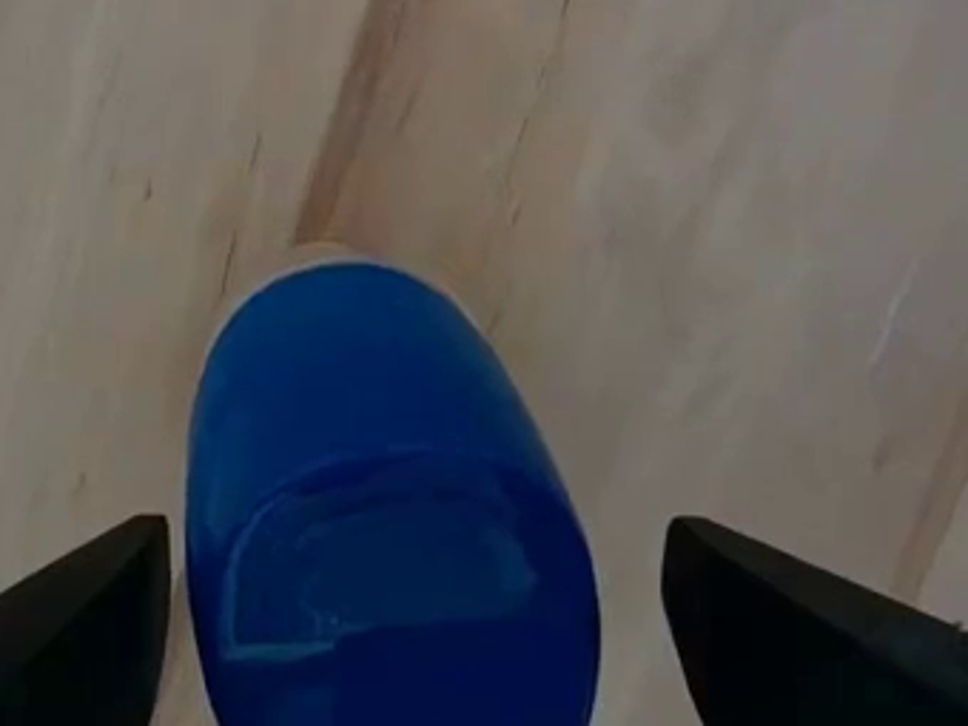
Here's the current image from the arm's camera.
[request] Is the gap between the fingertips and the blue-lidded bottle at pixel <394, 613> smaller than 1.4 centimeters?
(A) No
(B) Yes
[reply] (A) No
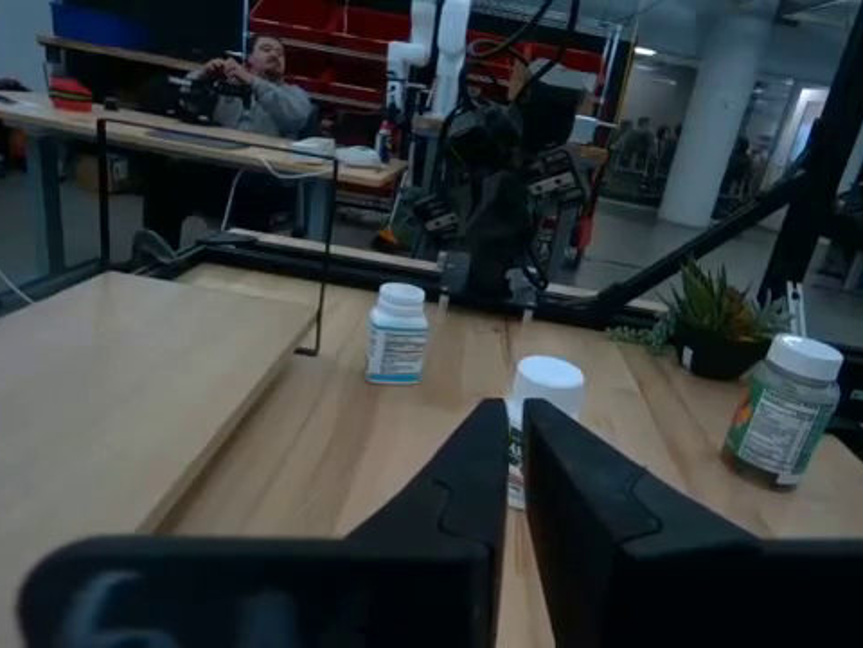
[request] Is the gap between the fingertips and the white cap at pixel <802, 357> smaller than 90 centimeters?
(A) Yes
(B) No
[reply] (A) Yes
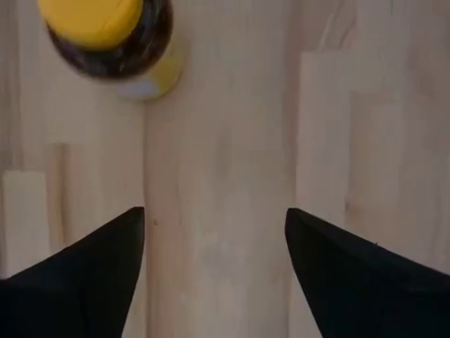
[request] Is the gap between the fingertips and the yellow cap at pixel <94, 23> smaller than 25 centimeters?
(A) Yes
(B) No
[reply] (A) Yes
